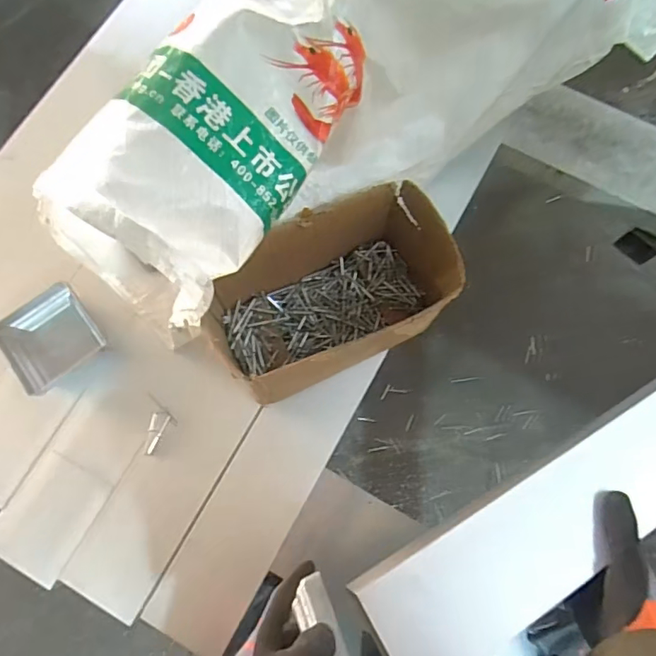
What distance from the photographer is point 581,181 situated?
0.79 meters

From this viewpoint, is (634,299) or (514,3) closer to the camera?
(514,3)

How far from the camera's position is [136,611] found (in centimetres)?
56.7

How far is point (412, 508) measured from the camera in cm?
125.5

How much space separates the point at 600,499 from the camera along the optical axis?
0.50m

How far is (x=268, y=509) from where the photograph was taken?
59.4 centimetres

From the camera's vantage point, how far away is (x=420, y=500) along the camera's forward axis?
1.26m

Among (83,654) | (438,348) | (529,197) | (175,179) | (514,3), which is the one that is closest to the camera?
(175,179)

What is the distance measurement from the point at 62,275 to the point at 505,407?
3.451 feet

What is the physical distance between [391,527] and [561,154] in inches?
24.79

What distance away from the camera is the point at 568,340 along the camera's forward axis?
1.48 meters

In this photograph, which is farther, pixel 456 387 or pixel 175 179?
pixel 456 387

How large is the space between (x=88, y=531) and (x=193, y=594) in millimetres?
142

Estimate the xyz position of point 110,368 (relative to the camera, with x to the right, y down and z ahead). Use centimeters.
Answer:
(-26.1, 4.9, 62.2)

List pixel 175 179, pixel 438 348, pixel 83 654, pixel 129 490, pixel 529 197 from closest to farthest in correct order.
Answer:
1. pixel 175 179
2. pixel 129 490
3. pixel 83 654
4. pixel 529 197
5. pixel 438 348

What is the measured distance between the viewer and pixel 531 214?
4.647 ft

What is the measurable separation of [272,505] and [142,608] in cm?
17.7

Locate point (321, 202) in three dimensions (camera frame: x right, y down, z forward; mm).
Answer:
(-6, -133, 550)

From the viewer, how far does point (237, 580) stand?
1.879 ft

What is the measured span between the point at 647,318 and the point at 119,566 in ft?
4.59

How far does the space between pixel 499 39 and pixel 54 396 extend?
63.2cm

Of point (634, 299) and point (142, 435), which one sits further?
point (634, 299)

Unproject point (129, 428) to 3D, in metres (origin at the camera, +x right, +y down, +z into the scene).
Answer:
(-0.233, 0.119, 0.609)
